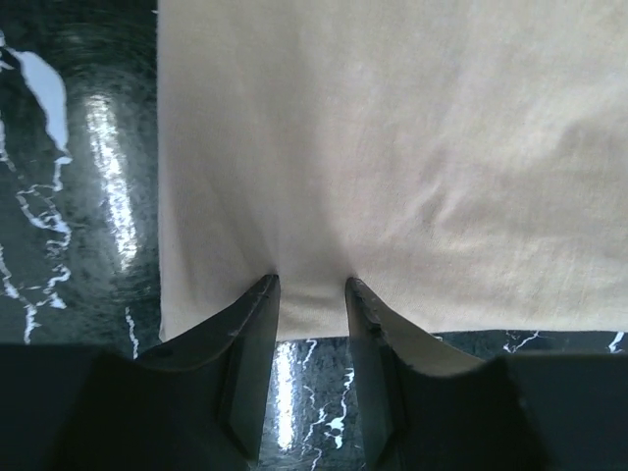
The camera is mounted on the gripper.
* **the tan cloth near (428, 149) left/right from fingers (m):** right by 0.042
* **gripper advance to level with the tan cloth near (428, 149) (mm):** 31
